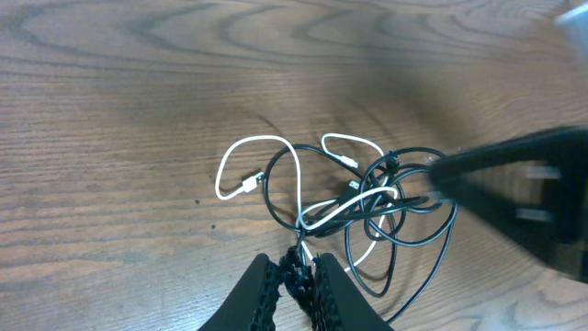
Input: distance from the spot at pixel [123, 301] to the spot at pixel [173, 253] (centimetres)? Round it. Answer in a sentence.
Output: The spot at pixel [123, 301] and the spot at pixel [173, 253] sit about 6 cm from each other.
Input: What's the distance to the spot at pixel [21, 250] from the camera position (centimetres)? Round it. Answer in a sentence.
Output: The range from the camera to the spot at pixel [21, 250] is 25 cm.
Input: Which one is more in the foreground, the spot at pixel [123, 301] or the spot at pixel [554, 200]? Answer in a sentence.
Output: In the comparison between the spot at pixel [123, 301] and the spot at pixel [554, 200], the closer to the camera is the spot at pixel [554, 200].
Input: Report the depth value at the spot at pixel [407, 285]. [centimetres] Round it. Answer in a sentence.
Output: The spot at pixel [407, 285] sits 37 cm from the camera.
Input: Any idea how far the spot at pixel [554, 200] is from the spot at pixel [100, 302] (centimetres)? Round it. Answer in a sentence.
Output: The real-world distance between the spot at pixel [554, 200] and the spot at pixel [100, 302] is approximately 34 cm.
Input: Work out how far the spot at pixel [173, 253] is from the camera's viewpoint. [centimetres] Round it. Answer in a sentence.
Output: The distance from the camera to the spot at pixel [173, 253] is 29 cm.
